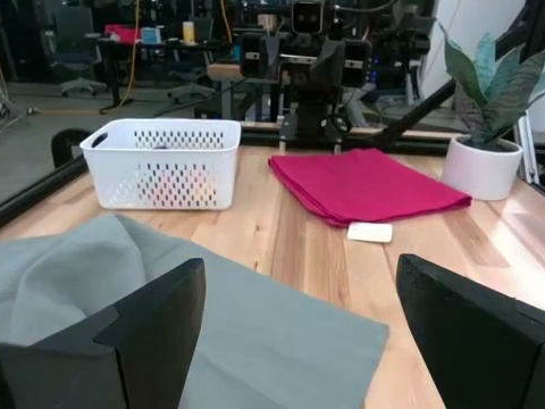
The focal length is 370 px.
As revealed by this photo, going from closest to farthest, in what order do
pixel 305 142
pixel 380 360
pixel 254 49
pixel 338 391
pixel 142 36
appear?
pixel 338 391 < pixel 380 360 < pixel 254 49 < pixel 305 142 < pixel 142 36

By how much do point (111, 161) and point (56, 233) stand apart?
10.4 centimetres

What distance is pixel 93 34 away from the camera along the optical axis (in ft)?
14.829

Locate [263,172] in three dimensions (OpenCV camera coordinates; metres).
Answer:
(-0.015, -0.054, 0.617)

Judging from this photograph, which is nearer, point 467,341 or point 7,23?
point 467,341

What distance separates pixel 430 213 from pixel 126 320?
49.6 centimetres

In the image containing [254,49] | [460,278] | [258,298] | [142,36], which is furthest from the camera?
[142,36]

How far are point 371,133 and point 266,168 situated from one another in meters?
0.259

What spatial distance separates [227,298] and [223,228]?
130mm

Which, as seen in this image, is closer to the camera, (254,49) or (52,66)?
(254,49)

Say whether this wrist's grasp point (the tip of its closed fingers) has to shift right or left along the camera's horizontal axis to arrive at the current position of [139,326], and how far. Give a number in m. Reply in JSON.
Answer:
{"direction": "left", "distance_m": 0.032}

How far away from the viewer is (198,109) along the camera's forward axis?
105.73 inches

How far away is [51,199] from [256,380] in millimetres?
401

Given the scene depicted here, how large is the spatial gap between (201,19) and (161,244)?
4.213 metres

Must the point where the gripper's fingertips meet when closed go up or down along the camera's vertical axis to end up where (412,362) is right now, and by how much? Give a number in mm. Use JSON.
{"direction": "down", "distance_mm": 99}

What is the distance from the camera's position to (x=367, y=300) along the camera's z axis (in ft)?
1.107

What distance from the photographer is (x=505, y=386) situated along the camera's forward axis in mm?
65

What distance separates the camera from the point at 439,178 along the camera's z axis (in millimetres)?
617

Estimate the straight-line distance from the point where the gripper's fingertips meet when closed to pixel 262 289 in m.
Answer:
0.242

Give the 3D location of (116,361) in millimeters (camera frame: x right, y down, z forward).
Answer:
(-24, 25, 56)

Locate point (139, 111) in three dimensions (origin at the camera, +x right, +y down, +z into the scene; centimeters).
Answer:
(-157.7, -109.0, 430.5)

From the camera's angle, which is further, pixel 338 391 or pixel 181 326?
pixel 338 391

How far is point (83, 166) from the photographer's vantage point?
1.931ft

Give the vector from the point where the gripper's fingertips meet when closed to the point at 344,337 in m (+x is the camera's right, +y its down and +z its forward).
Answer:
(0.050, 0.087, 0.185)

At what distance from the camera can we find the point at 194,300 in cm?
9.2

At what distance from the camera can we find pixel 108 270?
1.021 feet

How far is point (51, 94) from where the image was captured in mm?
4895
